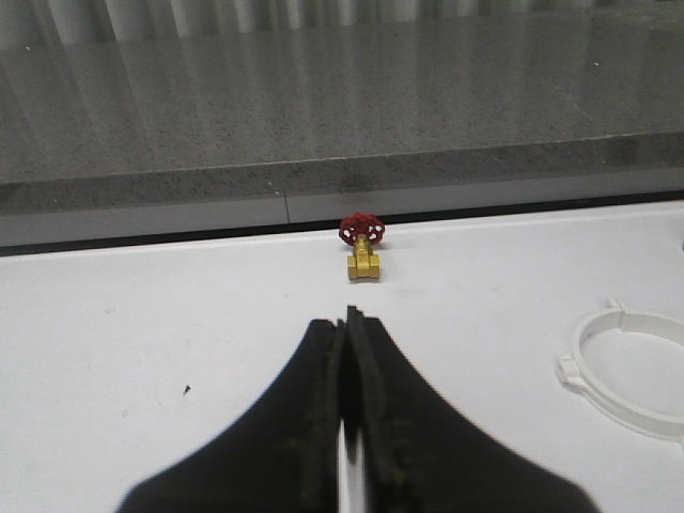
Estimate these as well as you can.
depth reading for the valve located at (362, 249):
563 millimeters.
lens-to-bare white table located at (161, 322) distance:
523 millimeters.
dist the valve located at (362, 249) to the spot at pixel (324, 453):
494 millimeters.
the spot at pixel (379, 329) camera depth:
114 millimeters.
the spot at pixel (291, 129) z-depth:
655 millimeters.
